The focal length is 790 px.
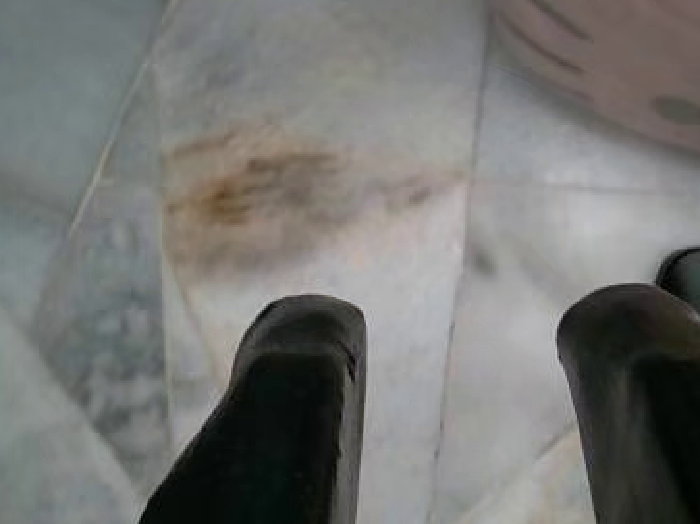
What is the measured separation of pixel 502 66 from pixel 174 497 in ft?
1.89

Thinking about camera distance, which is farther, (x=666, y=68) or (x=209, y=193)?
(x=209, y=193)

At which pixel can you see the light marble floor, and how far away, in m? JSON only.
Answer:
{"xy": [311, 166], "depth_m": 0.638}

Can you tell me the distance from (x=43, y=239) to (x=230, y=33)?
242mm

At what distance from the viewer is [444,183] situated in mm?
614

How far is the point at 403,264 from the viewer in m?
0.63

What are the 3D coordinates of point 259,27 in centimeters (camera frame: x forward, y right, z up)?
(64.1, -7.3, 18.9)

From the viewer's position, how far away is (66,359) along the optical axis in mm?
700

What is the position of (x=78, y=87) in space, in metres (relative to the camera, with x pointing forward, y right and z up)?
(0.683, -0.230, 0.148)

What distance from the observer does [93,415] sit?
0.70 meters

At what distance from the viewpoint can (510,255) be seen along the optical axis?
1.985ft

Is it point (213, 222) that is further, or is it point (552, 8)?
point (213, 222)

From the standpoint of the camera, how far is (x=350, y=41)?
0.62m

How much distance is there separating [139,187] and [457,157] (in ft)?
0.88

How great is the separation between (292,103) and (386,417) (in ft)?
0.87

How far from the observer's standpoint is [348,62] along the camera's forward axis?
0.63m

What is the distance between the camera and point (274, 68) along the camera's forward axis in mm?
640

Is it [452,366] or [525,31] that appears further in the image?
[452,366]
